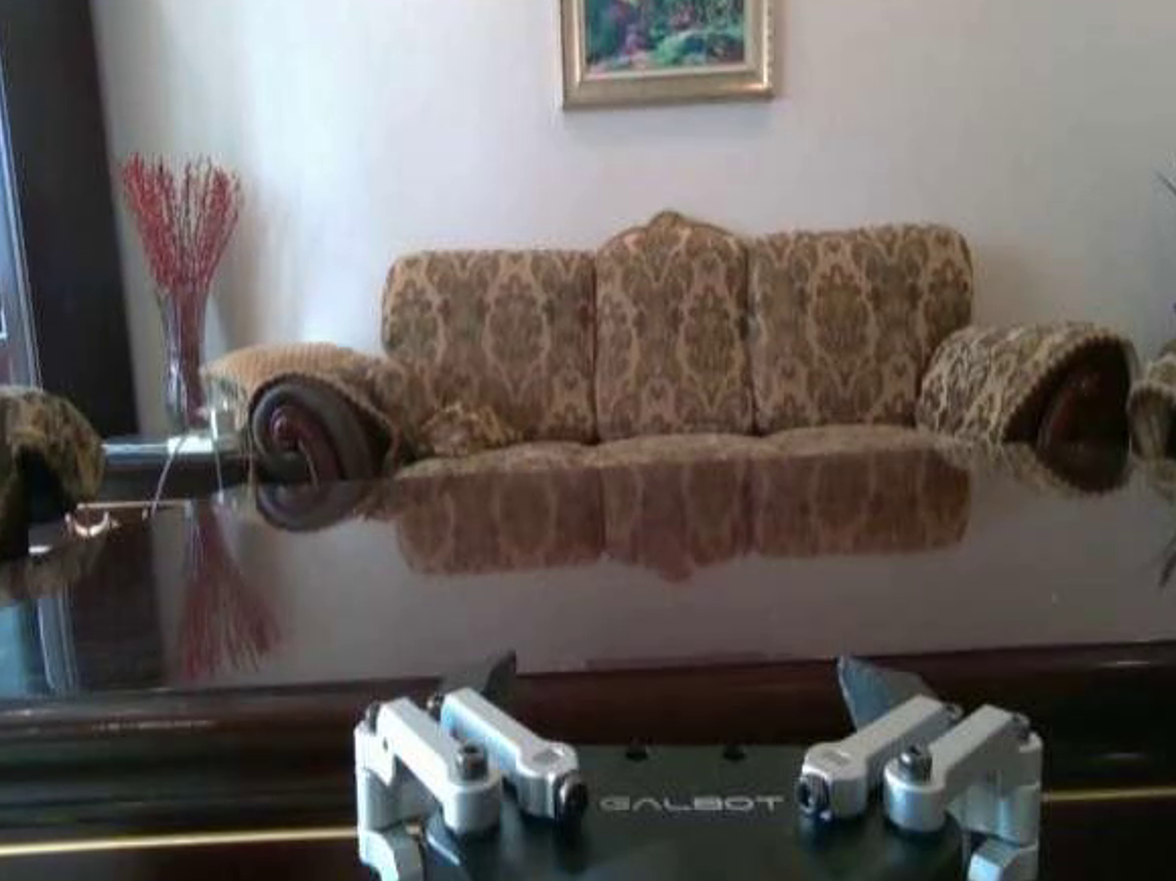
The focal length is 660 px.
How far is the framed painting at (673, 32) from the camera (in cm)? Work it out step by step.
Physical size ~ 78.4 cm
Opposite edges: (563, 32), (770, 32)
Size in pixels = 770 - 563 = 207 px
Depth = focal length * physical size / size in pixels = 660 * 78.4 / 207 = 250.0 cm
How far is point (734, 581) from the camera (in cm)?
66.1
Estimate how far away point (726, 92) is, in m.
2.504
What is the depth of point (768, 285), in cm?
227.3
